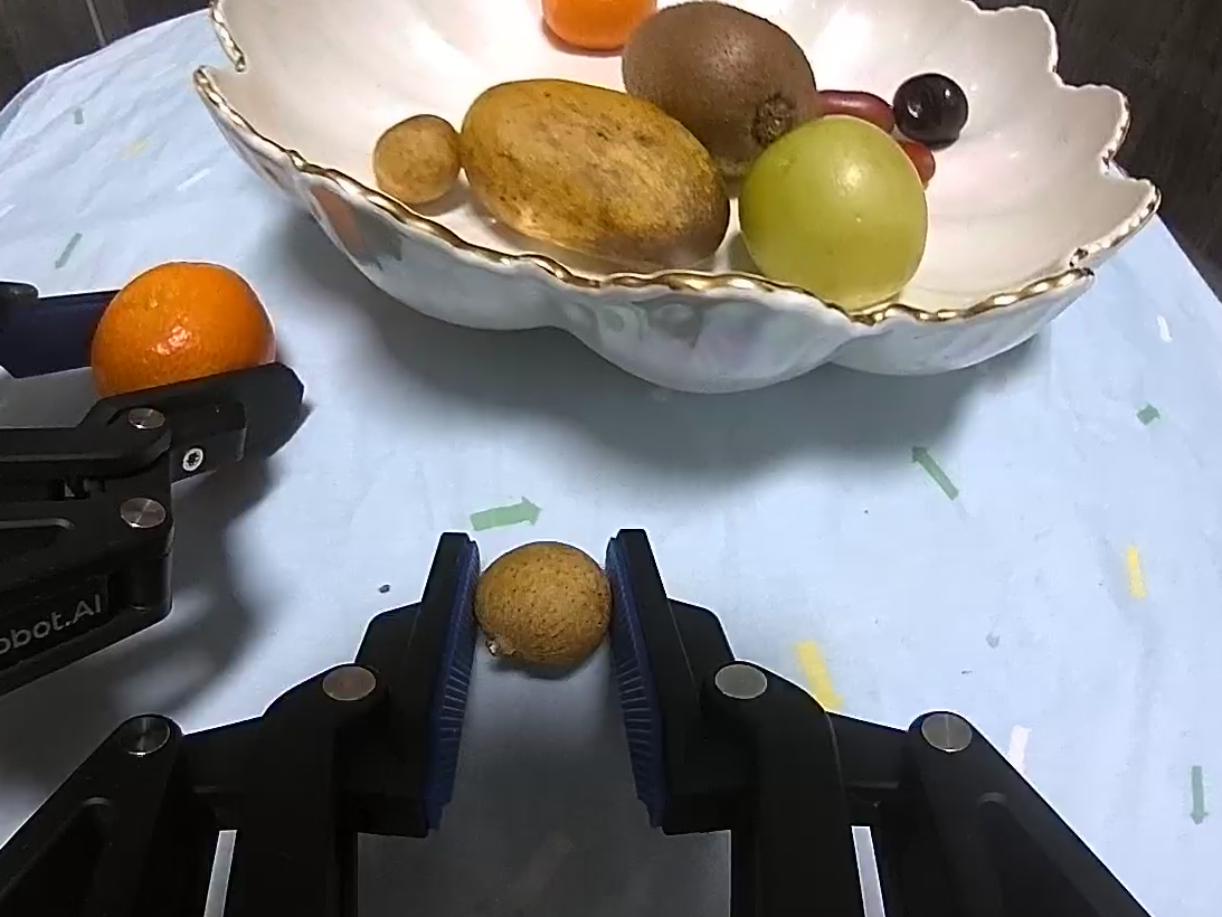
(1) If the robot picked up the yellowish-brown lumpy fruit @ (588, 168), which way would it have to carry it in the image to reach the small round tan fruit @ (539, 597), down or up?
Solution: Down
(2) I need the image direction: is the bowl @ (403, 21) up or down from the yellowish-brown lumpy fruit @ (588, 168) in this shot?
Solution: Up
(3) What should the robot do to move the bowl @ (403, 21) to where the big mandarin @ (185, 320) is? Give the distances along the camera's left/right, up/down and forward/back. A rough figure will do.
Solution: 21mm left, 125mm down, 109mm back
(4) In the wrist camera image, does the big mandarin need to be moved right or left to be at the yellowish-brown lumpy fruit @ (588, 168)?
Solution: Right
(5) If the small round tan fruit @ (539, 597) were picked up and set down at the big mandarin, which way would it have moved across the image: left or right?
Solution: Left
